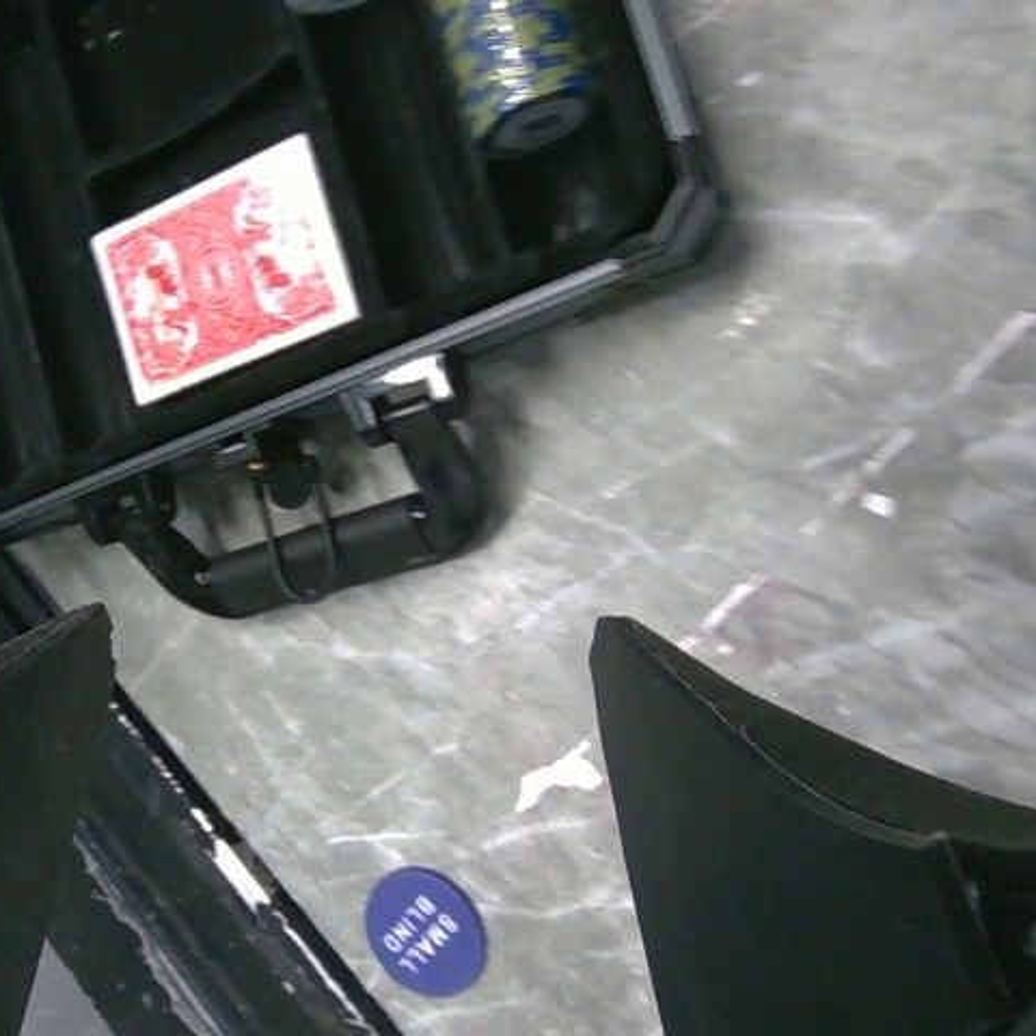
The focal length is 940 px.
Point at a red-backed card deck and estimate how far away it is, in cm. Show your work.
Position in the image: (223, 268)
Opposite edges: (189, 187), (258, 360)
Apparent size = √((258 - 189)² + (360 - 187)²) = 186 px
Physical size ≈ 6.6 cm
Depth = focal length × physical size / apparent size = 940 × 6.6 / 186 = 33.4 cm
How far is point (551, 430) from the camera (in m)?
0.31
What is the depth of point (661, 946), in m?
0.11
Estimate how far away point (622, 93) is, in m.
0.25
